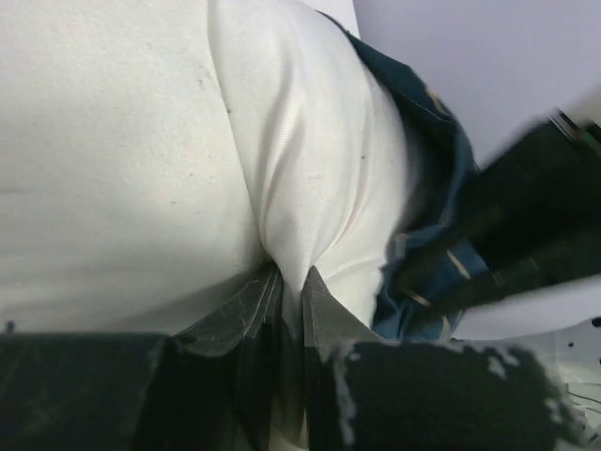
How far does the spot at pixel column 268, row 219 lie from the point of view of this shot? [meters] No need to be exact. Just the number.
0.14
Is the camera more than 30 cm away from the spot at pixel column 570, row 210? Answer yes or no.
No
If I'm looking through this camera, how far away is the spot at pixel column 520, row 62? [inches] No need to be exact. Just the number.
23
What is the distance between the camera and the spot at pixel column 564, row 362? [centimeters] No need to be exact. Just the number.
43
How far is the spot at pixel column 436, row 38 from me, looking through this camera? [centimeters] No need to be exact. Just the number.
63
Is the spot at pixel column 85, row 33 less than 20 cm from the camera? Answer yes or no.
Yes
